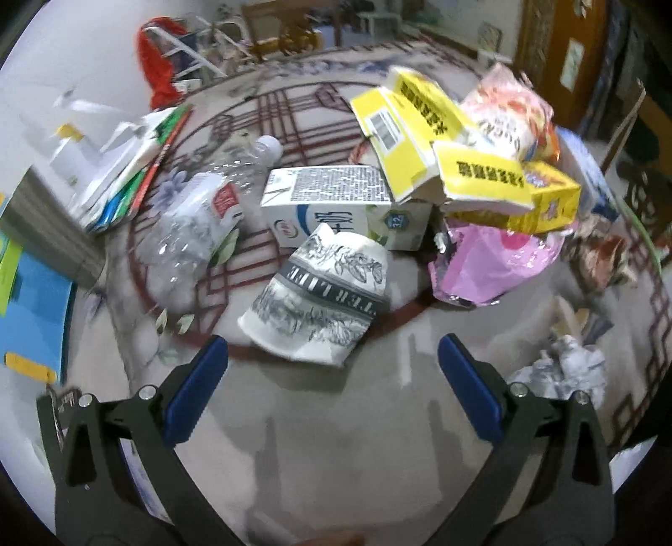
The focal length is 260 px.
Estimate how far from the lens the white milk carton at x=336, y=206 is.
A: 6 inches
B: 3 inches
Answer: A
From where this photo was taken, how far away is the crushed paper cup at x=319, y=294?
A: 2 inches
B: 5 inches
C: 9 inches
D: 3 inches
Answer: B
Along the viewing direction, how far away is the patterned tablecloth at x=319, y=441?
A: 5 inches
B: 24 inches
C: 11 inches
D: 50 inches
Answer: A
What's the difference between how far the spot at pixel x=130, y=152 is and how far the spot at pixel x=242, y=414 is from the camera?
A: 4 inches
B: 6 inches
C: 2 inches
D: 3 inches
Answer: A
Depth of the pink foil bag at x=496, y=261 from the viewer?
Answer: 5 inches
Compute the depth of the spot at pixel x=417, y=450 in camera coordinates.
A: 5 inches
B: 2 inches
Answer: A
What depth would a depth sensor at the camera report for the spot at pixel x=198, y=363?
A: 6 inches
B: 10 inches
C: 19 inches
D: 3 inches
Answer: D
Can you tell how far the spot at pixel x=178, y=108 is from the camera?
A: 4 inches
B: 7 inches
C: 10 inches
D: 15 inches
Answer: D
